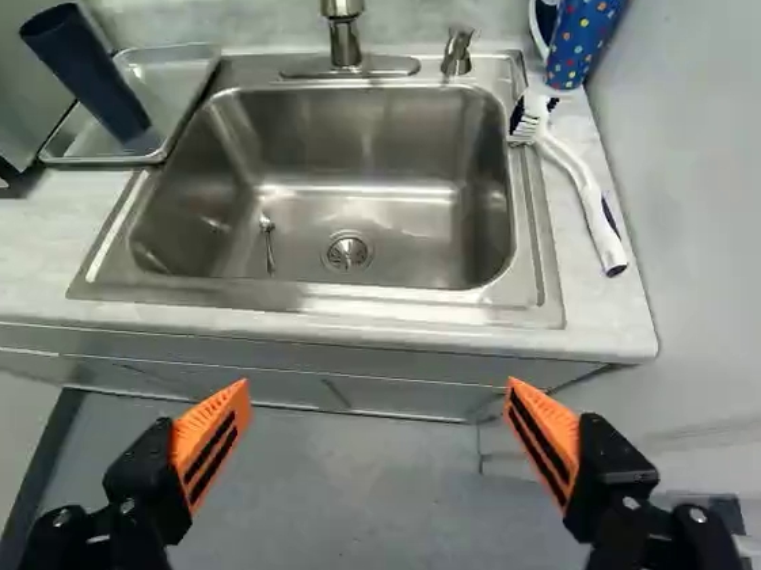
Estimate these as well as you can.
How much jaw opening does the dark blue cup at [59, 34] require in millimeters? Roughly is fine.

81 mm.

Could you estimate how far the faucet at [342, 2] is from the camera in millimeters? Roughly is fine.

466 mm.

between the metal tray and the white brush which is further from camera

The metal tray.

